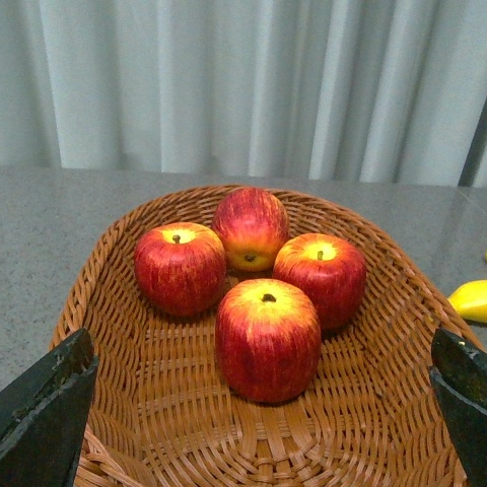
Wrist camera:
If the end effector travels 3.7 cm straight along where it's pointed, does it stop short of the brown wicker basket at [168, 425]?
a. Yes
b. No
a
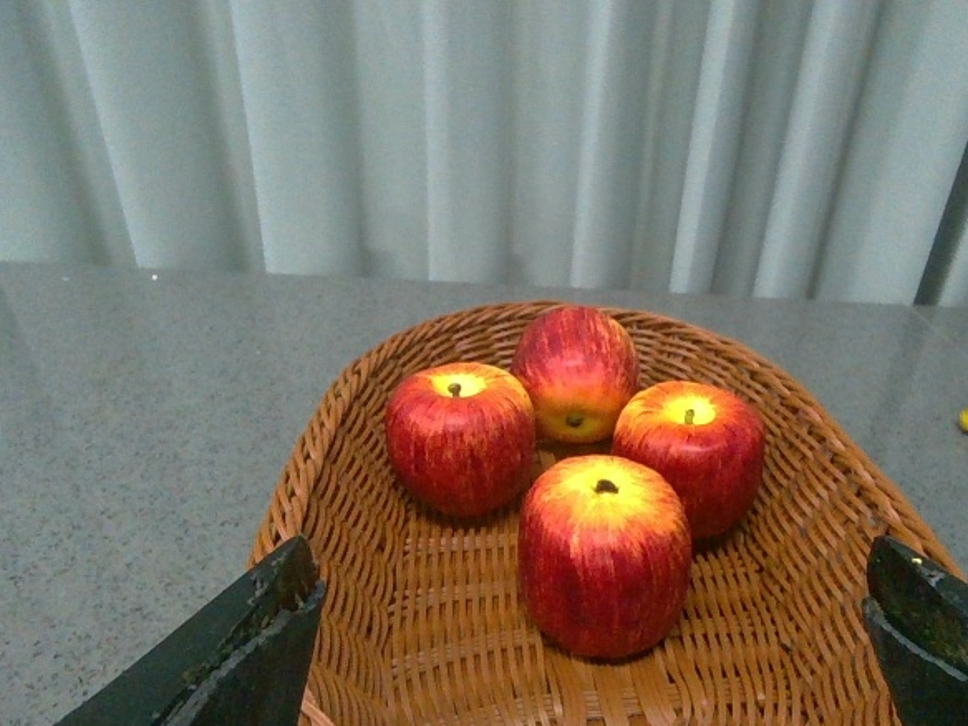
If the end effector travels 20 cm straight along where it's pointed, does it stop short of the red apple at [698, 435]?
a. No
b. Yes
a
